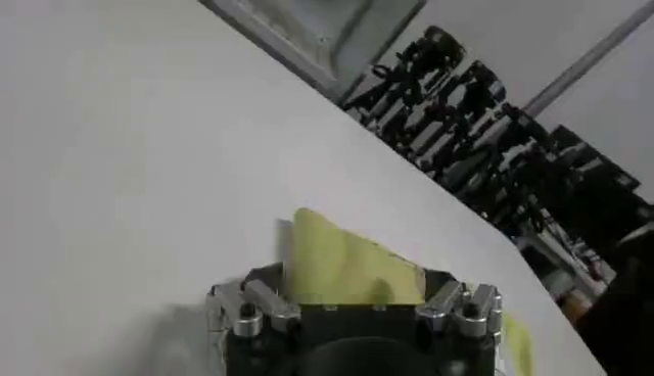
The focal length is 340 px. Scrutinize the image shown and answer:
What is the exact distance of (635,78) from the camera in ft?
5.684

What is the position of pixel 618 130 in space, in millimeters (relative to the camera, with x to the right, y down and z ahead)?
(1620, -321, 1845)

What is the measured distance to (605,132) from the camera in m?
1.850

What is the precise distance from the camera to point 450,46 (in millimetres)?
1085

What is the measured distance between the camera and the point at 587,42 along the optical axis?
1.637 meters

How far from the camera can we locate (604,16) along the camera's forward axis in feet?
5.140

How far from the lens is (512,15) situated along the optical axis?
153.3 centimetres

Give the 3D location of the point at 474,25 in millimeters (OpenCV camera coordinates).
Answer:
(691, -754, 1545)

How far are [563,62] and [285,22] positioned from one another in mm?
1500

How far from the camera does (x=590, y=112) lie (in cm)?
181.4

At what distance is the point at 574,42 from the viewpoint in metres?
1.638

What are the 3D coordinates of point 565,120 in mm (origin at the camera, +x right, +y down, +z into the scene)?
(1315, -374, 1826)

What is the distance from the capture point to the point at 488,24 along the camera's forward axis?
1548mm
